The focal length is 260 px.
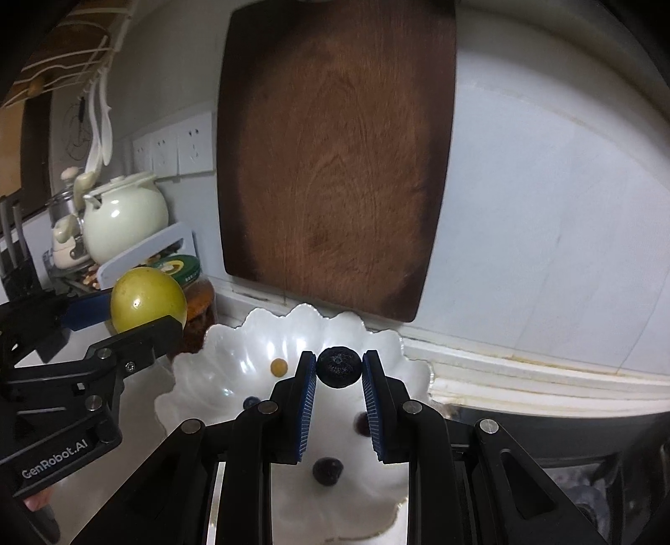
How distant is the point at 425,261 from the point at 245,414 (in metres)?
0.217

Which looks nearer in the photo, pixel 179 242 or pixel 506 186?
pixel 506 186

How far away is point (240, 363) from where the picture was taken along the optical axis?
302mm

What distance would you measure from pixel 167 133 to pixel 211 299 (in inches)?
11.68

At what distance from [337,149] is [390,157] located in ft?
0.172

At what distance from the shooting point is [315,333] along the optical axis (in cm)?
33.8

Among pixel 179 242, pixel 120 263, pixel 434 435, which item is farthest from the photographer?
pixel 179 242

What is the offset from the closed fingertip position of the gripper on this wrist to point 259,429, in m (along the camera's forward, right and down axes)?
(-0.063, -0.025, 0.006)

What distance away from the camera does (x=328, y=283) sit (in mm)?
297

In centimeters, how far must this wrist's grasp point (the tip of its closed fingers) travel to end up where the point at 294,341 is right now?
21.5

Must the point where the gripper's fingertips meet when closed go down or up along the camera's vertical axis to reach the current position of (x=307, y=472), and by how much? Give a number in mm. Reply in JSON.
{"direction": "down", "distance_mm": 145}

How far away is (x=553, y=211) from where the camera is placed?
196mm

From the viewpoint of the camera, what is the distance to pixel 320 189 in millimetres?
250

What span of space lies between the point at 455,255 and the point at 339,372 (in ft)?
0.684

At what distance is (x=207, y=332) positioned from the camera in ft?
0.920

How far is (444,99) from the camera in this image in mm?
167

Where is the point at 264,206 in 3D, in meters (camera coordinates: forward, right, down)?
(0.281, -0.087, -0.095)

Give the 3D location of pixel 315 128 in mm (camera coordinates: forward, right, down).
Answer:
(219, -23, -158)

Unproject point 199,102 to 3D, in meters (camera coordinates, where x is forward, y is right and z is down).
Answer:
(0.262, -0.202, -0.270)

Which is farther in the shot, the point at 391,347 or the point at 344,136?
the point at 391,347

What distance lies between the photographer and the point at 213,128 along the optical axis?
27.4cm

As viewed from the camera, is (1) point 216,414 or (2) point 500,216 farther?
(1) point 216,414

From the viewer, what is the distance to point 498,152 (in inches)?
7.63

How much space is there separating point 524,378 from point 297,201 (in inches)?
15.06

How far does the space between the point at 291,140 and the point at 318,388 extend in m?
0.287

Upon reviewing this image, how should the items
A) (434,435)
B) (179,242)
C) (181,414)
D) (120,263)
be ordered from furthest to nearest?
(179,242)
(120,263)
(181,414)
(434,435)

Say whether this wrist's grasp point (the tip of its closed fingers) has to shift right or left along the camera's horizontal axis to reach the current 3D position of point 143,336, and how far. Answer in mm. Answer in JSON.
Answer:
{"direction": "left", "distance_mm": 89}
